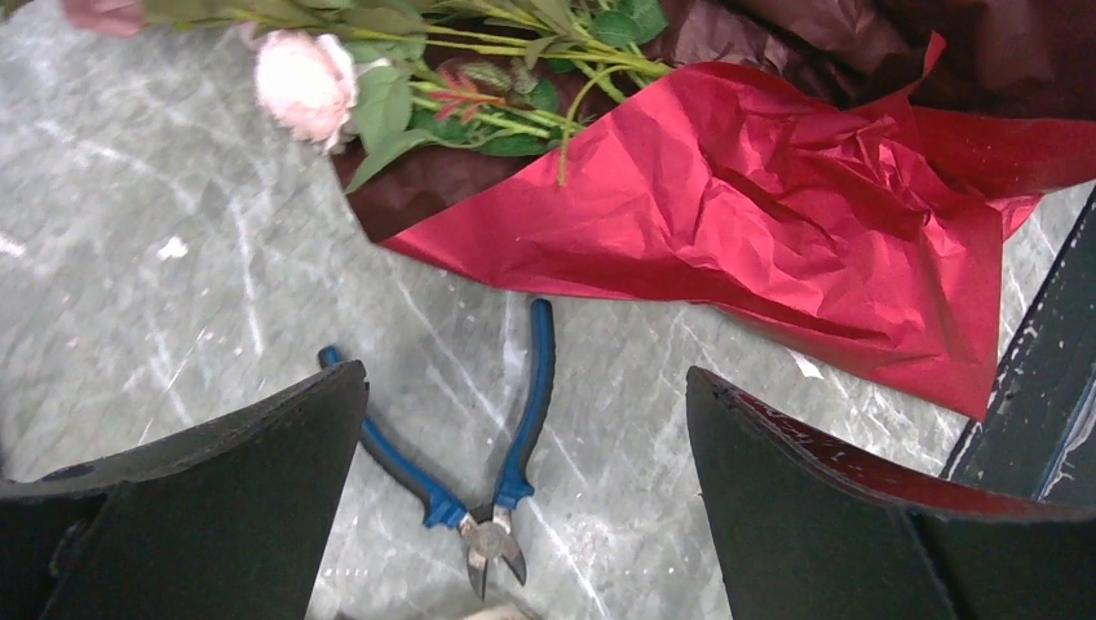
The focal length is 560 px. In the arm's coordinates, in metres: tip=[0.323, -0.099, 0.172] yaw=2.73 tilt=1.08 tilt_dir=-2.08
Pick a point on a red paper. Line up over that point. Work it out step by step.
Red paper: at (774, 207)
Going straight down, the gripper lands at: (483, 398)
Offset right in the image ~ 0.154 m
Offset up in the image ~ 0.107 m
Image right, in the arm's axes = (cos(yaw), sin(yaw)) = (cos(2.73), sin(2.73)) = (-0.916, 0.400)
Image up, in the arm's axes = (-sin(yaw), cos(yaw)) = (-0.400, -0.916)
Move = offset right * image right + offset up * image up = 0.154 * (-0.916, 0.400) + 0.107 * (-0.400, -0.916) = (-0.184, -0.036) m
New position = tip + move = (0.323, -0.099) + (-0.184, -0.036) = (0.139, -0.135) m
Distance to move = sqrt((-0.184)**2 + (-0.036)**2) = 0.187 m
Lined up already (within 0.02 m)? 0.187 >= 0.02, so no
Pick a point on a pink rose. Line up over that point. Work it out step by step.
Pink rose: at (306, 80)
Going straight down, the gripper lands at: (483, 398)
Offset right in the image ~ -0.089 m
Offset up in the image ~ 0.140 m
Image right, in the arm's axes = (cos(yaw), sin(yaw)) = (cos(2.73), sin(2.73)) = (-0.916, 0.400)
Image up, in the arm's axes = (-sin(yaw), cos(yaw)) = (-0.400, -0.916)
Move = offset right * image right + offset up * image up = -0.089 * (-0.916, 0.400) + 0.140 * (-0.400, -0.916) = (0.026, -0.164) m
New position = tip + move = (0.323, -0.099) + (0.026, -0.164) = (0.349, -0.263) m
Distance to move = sqrt(0.026**2 + (-0.164)**2) = 0.166 m
Lined up already (within 0.02 m)? 0.166 >= 0.02, so no
